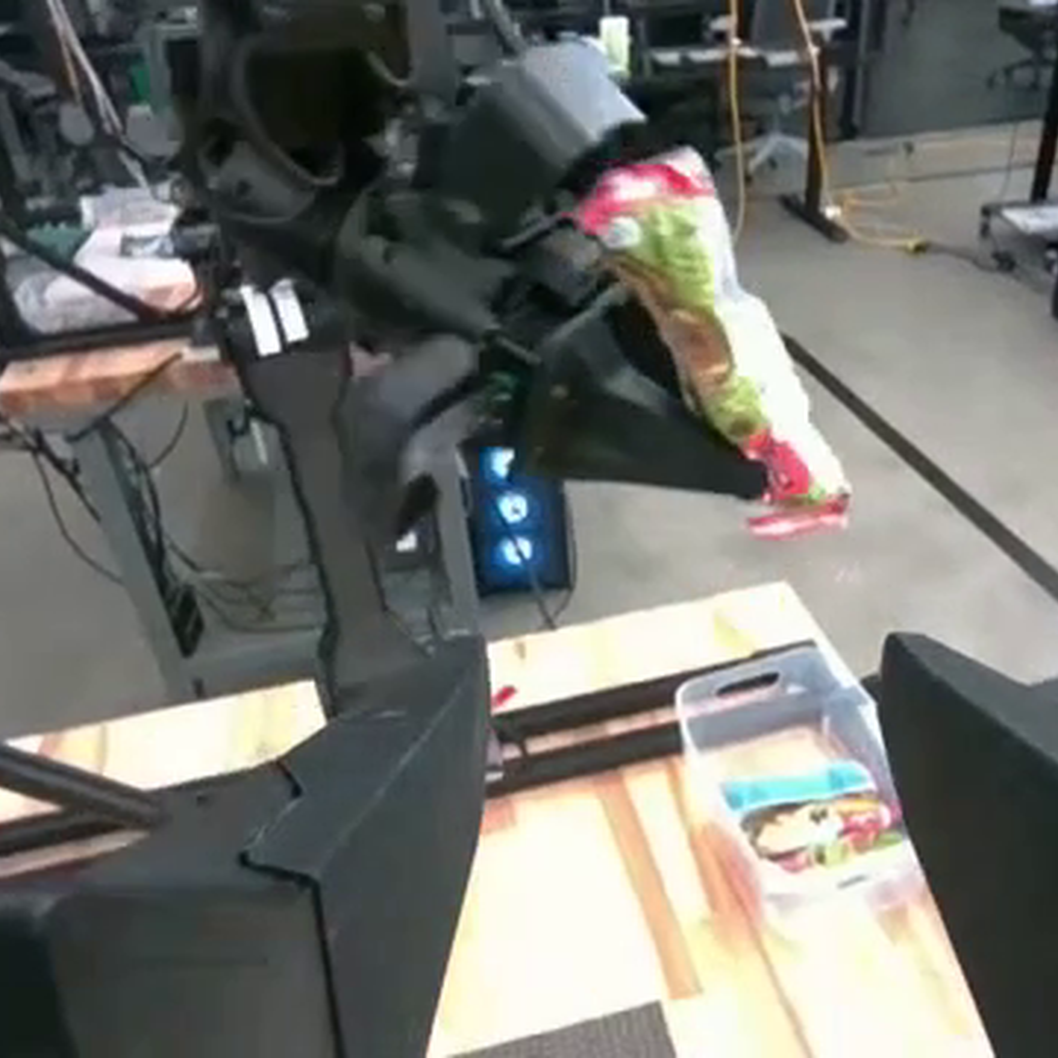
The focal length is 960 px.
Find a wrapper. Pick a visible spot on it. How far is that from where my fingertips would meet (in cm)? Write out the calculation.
Where the fingertips would meet: at (706, 682), depth ≈ 10.9 cm
Wrapper: at (650, 216), depth ≈ 25.2 cm
Ahead = object depth - fingertip depth = 25.2 - 10.9 = 14.3 cm
Right of the fingertips ≈ -0.1 cm
Down from the fingertips ≈ -9.8 cm
Distance = sqrt(ahead^2 + right^2 + down^2) = sqrt(14.3^2 + (-0.1)^2 + (-9.8)^2) = 17.3 cm
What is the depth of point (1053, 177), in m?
4.77
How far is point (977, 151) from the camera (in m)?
5.58
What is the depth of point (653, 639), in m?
0.92
